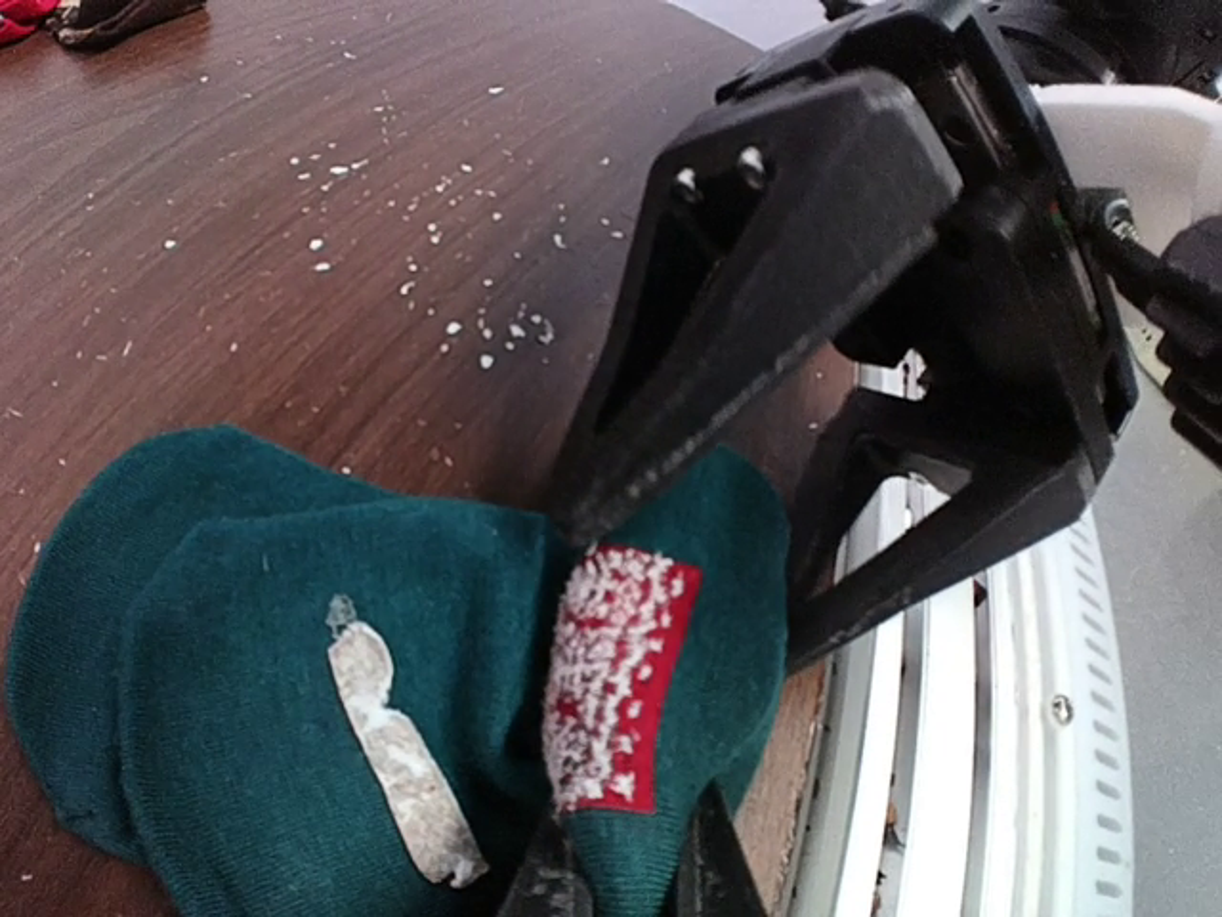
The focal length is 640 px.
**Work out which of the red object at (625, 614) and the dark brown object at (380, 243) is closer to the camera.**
The red object.

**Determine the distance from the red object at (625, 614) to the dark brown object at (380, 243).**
Around 0.130 m.

